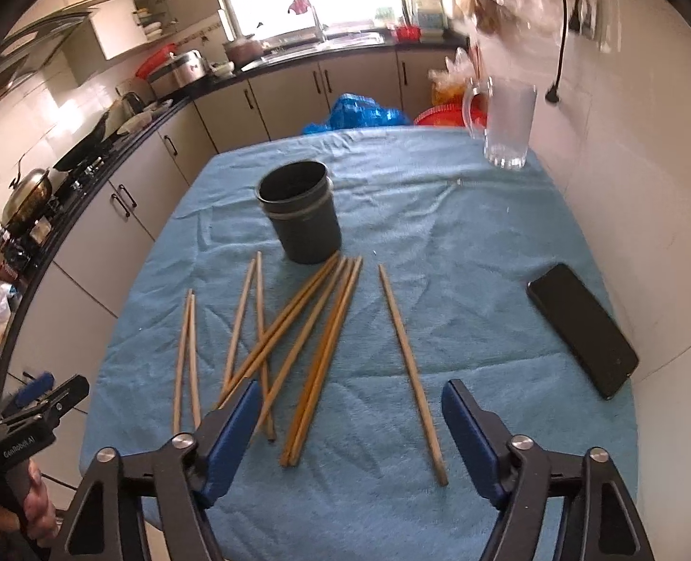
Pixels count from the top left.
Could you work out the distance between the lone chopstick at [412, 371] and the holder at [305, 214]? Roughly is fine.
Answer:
About 185 mm, straight-line.
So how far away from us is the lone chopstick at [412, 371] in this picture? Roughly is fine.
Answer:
The depth is 251 mm.
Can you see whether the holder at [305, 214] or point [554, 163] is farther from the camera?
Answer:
Point [554, 163] is further.
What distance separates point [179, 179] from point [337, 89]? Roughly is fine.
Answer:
Estimated: 896 mm.
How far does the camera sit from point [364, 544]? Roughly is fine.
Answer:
About 165 mm from the camera.
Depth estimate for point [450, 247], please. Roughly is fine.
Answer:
I'd estimate 336 mm.
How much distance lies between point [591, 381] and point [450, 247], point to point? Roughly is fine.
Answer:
Roughly 228 mm.
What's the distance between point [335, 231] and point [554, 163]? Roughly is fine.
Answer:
Close to 613 mm.
